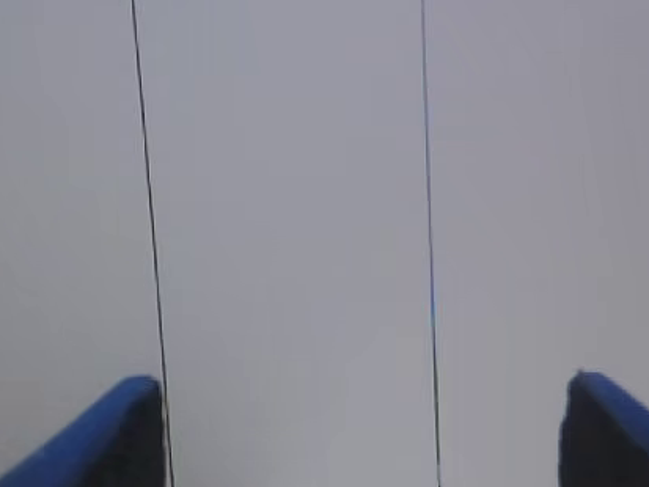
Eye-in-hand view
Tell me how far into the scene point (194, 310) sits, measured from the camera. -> 113.4 centimeters
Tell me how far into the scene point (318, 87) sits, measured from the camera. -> 104.5 centimeters
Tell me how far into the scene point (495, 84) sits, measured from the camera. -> 101.6 centimeters
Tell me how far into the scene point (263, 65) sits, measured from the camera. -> 104.9 centimeters
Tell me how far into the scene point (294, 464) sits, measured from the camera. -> 116.0 centimeters
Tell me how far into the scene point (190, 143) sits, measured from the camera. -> 108.5 centimeters
